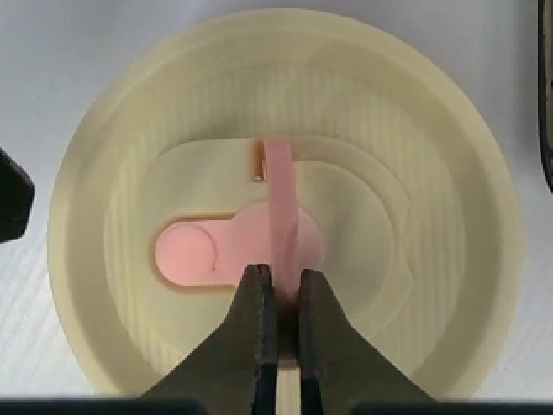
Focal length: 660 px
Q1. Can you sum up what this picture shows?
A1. A dark two-fingered gripper reaches over a round cream plastic piece with a pink tab or strip on it, resting on a pale surface.

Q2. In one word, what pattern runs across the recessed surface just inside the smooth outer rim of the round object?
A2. Ridges

Q3. The round cream plastic lid at [426, 227] is how far from the spot at pixel [437, 315]?
A3. 2.1 cm

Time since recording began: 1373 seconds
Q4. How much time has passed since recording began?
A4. 1373 seconds

Q5. Find which of the round cream plastic lid at [426, 227] and the spot at pixel [261, 358] lies farther from the camera.
A5. the round cream plastic lid at [426, 227]

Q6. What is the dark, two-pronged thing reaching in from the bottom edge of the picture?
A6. It is the gripper holding the camera's view, with two dark fingers.

